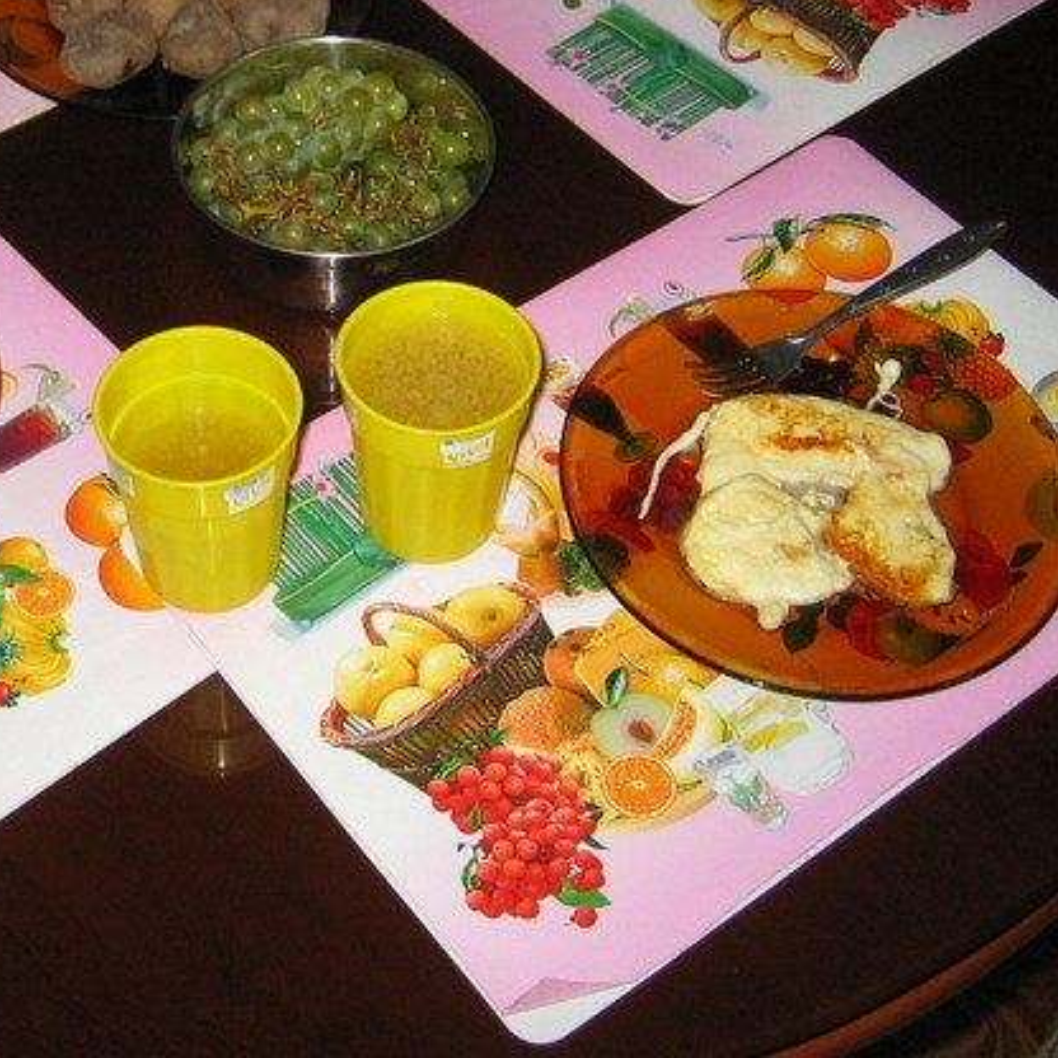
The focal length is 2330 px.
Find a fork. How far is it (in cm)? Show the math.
Location: (876, 293)
Edges: (700, 390), (1005, 222)
Apparent span = sqrt((1005 - 700)^2 + (390 - 222)^2) = 348 px
Physical span: about 16.9 cm
Distance = focal length * physical span / apparent span = 2330 * 16.9 / 348 = 113.2 cm
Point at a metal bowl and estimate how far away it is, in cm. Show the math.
Location: (311, 263)
Edges: (273, 44), (377, 288)
Apparent span = sqrt((377 - 273)^2 + (288 - 44)^2) = 265 px
Physical span: about 13.1 cm
Distance = focal length * physical span / apparent span = 2330 * 13.1 / 265 = 115.2 cm
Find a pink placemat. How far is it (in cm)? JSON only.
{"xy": [873, 733], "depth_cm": 102.4}
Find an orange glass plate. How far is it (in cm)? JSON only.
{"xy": [853, 626], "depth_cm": 103.2}
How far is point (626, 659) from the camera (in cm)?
105.6
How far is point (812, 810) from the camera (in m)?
1.00
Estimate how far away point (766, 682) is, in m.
1.01
